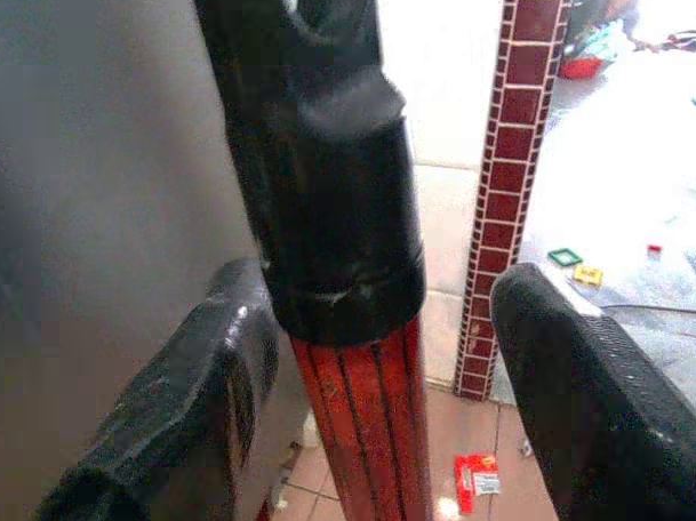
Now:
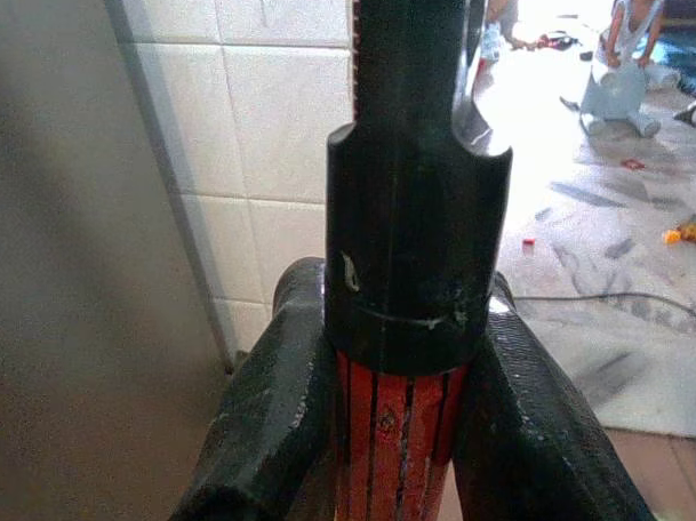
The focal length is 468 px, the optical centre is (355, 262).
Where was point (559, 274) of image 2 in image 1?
[693, 285]
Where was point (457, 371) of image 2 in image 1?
on the gripper
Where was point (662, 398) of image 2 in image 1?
out of view
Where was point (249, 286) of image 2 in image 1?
hidden
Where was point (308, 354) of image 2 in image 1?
on the gripper
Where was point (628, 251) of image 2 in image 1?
out of view
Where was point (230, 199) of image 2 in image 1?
hidden
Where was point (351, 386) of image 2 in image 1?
on the gripper
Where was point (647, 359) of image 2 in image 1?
out of view
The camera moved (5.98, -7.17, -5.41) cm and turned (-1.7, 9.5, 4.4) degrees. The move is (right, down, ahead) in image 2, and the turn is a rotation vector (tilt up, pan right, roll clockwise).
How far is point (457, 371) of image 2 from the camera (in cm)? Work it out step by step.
Match in image 1: it moves with the camera, so can't triangulate
Depth by eye ~ 6.7 cm
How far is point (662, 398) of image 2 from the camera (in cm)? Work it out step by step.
Match in image 1: out of view, so can't triangulate
Depth by eye ~ 104.0 cm
